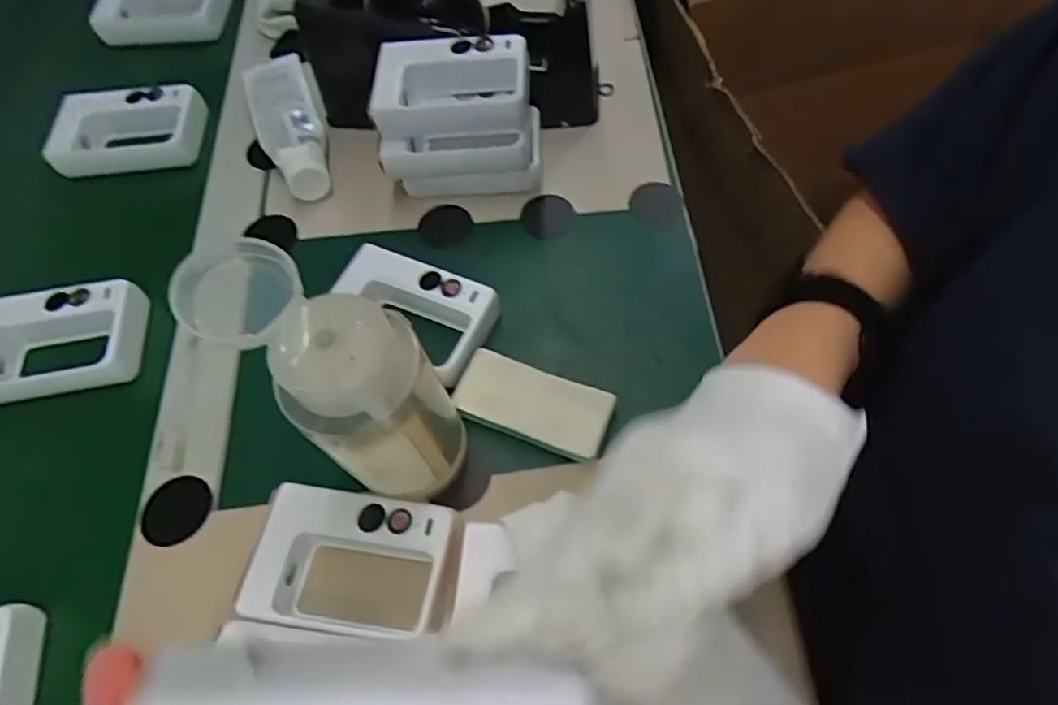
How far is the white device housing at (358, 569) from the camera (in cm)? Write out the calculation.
Endpoints: (238, 592), (443, 621)
Actual size ~ 10.5 cm
Size in the image = sqrt((443 - 238)**2 + (621 - 592)**2) = 207 px
Focal length ~ 640 px
Distance = focal length * actual size / size in the image = 640 * 10.5 / 207 = 32.5 cm
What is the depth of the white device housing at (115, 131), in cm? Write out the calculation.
Endpoints: (46, 139), (206, 123)
Actual size ~ 12.1 cm
Size in the image = sqrt((206 - 46)**2 + (139 - 123)**2) = 161 px
Distance = focal length * actual size / size in the image = 640 * 12.1 / 161 = 48.1 cm
